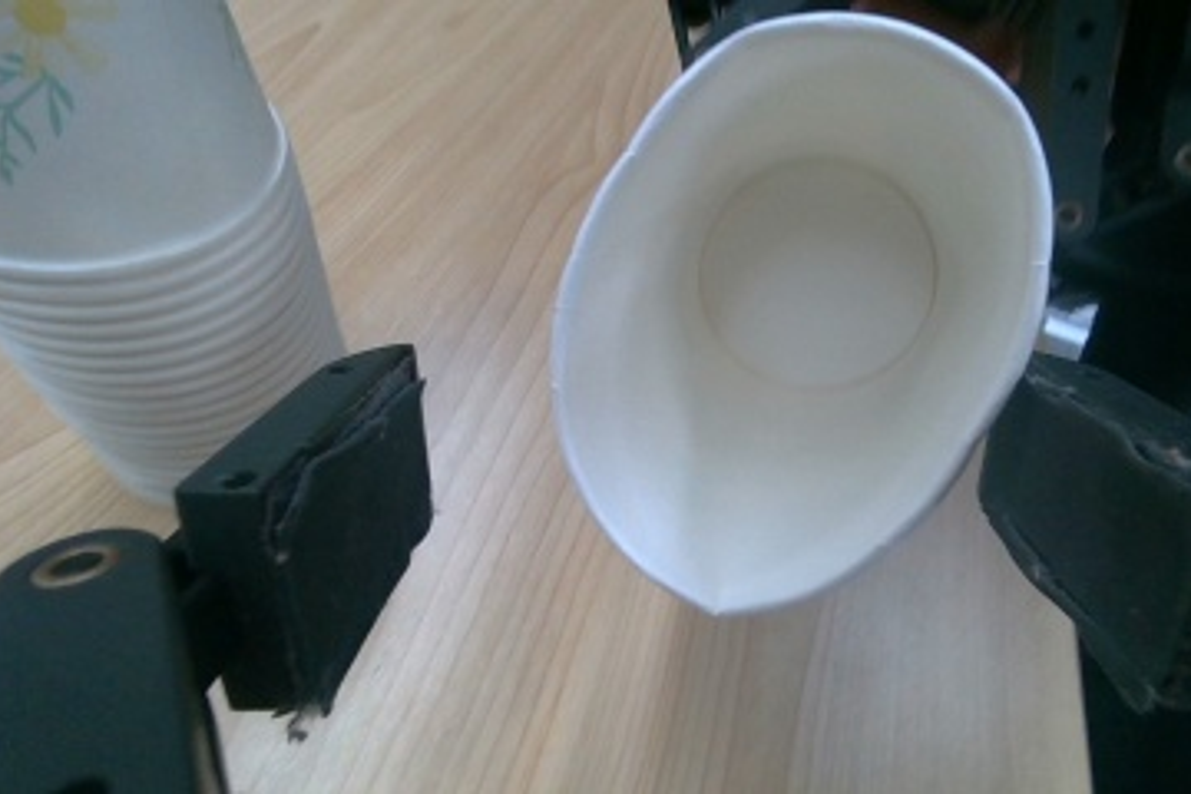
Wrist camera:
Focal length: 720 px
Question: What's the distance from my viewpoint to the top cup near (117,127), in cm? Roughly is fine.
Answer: The depth is 12 centimeters.

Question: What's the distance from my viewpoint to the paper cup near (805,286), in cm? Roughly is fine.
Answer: The depth is 13 centimeters.

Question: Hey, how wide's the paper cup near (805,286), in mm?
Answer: Somewhere near 62 millimeters.

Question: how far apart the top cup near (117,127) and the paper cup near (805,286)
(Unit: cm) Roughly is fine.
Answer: Straight line: 12 centimeters.

